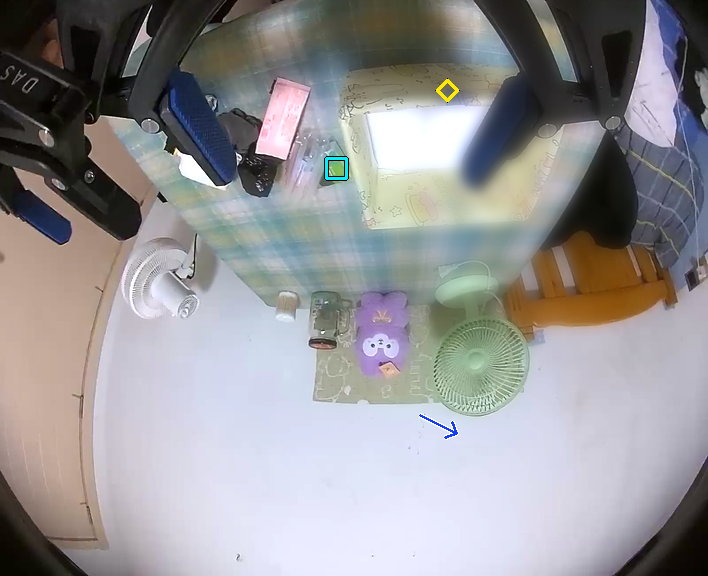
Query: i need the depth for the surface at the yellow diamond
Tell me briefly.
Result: 17.1 centimeters.
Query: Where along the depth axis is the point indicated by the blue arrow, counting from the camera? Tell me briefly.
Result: Approximately 58.2 centimeters.
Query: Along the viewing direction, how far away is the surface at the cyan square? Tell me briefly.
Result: 32.8 centimeters, roughly.
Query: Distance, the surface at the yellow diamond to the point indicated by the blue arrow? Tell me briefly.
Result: They're about 74.1 centimeters apart.
